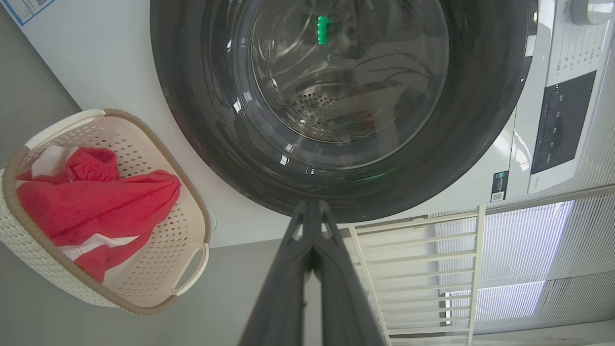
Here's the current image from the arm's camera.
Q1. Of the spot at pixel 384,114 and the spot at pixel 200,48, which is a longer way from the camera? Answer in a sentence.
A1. That would be the spot at pixel 384,114.

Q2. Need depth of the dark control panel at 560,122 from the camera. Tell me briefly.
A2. Close to 13.9 inches.

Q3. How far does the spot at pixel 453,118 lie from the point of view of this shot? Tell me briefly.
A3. 13.1 inches.

